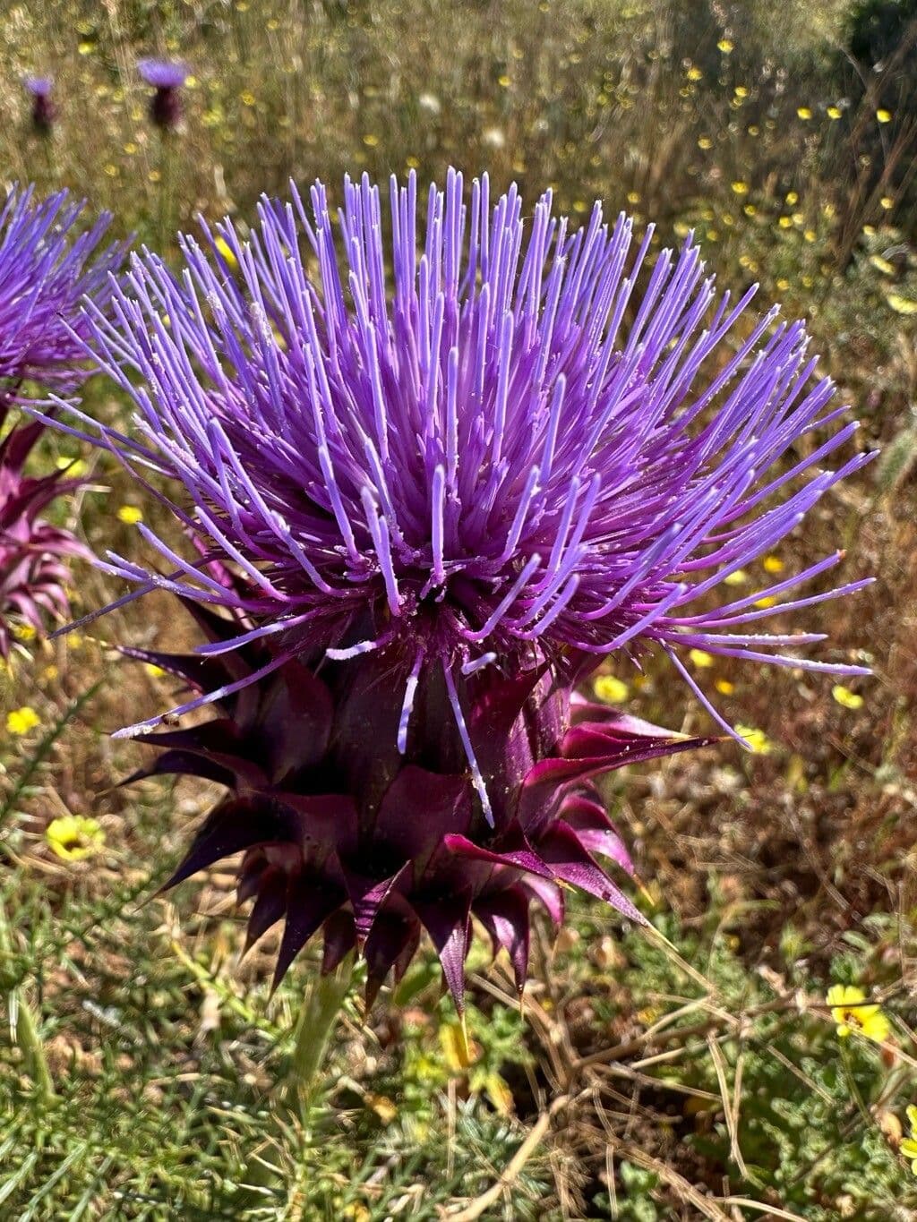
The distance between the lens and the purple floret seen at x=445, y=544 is 5 inches.
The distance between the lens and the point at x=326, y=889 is 5 inches.
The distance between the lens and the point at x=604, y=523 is 6 inches.
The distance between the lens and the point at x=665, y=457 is 6 inches.
